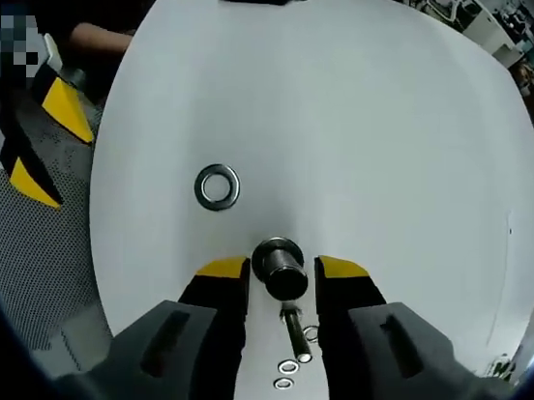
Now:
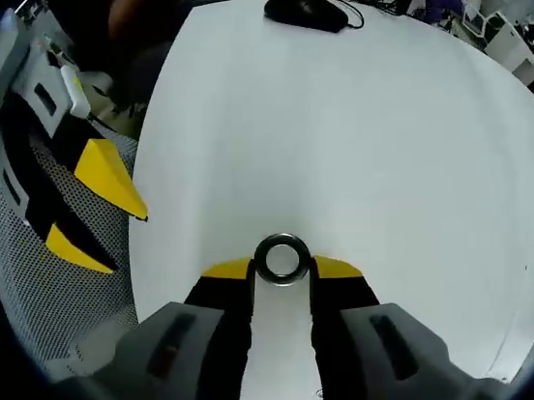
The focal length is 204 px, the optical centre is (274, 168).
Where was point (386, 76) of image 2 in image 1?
[330, 36]
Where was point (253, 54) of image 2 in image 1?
[205, 28]
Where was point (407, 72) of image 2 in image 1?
[354, 33]
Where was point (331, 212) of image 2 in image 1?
[269, 149]
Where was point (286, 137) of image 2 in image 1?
[227, 88]
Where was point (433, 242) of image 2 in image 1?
[393, 185]
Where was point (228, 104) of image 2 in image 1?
[180, 69]
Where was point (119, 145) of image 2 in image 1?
[88, 114]
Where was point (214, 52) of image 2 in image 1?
[172, 31]
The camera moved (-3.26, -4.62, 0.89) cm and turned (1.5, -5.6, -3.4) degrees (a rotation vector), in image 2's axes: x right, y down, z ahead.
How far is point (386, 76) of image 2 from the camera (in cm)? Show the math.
Match in image 1: (330, 36)
Lens distortion: too large to triangulate
Depth ≈ 19.6 cm
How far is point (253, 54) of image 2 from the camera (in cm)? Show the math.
Match in image 1: (205, 28)
Lens distortion: too large to triangulate
Depth ≈ 20.6 cm
